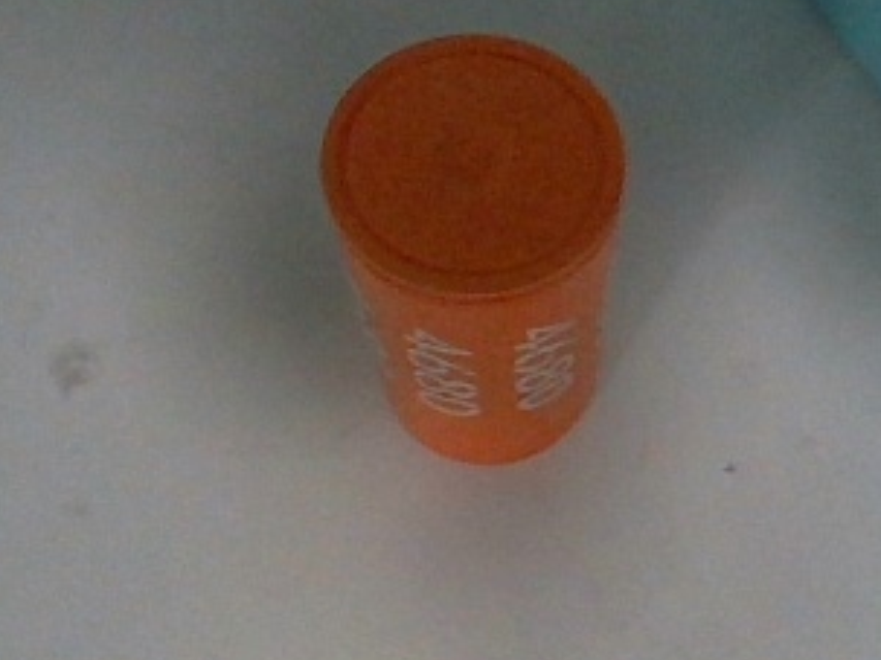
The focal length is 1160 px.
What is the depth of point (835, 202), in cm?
26.3
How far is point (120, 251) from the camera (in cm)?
24.7
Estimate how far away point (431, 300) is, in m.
0.16
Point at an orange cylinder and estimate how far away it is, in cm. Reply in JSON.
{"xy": [472, 161], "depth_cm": 16.8}
